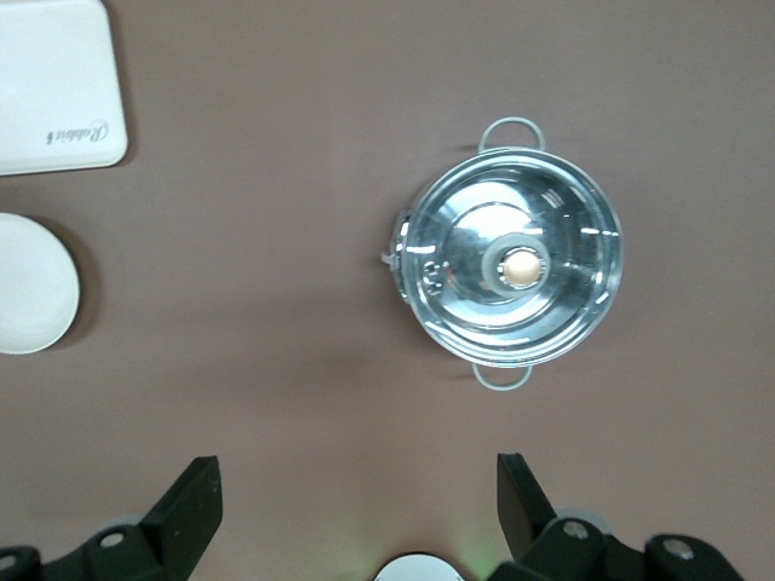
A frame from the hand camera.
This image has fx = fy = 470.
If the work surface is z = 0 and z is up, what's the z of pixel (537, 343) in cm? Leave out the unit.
10.7
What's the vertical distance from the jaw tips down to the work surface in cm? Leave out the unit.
49.3
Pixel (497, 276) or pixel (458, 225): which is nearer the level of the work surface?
pixel (458, 225)
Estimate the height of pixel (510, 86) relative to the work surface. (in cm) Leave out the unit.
0.0
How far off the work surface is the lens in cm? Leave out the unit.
64.5
